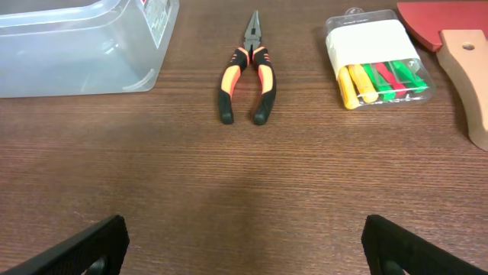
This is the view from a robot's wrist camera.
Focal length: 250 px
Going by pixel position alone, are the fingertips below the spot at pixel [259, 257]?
No.
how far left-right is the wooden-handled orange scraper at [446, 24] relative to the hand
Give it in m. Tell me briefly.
0.207 metres right, roughly.
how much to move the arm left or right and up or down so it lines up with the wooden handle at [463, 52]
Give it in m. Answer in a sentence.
Move the gripper 0.202 metres right and 0.048 metres up.
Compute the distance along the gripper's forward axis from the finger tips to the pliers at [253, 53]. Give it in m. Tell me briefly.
Roughly 0.197 metres ahead of the tips.
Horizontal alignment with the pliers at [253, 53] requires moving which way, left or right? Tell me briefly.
The pliers at [253, 53]? right.
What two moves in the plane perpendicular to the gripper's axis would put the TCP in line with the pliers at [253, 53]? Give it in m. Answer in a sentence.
In the gripper's frame, pointing the fingers straight at the pliers at [253, 53] calls for a shift of 0.011 metres right and 0.043 metres up.
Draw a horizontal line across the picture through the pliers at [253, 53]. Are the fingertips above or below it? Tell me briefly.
The fingertips appear below the pliers at [253, 53] in the picture.
